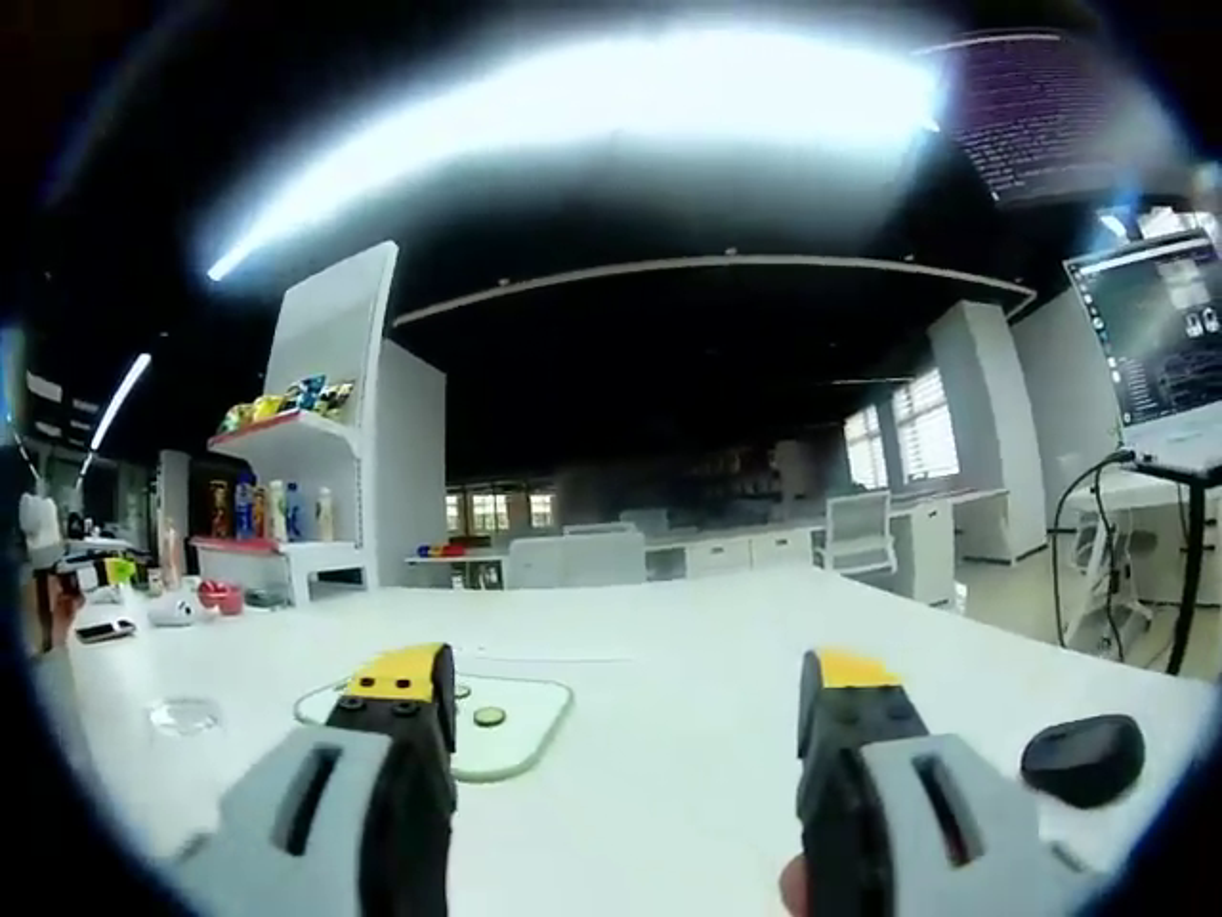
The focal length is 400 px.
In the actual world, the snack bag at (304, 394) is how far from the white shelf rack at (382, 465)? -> Approx. 82.7 inches.
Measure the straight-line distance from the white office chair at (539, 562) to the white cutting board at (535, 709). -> Approx. 35.4 inches.
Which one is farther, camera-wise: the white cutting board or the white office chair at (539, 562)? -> The white office chair.
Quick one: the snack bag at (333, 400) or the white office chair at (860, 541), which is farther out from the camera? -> The white office chair.
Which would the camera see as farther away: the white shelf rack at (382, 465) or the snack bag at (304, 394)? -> The white shelf rack.
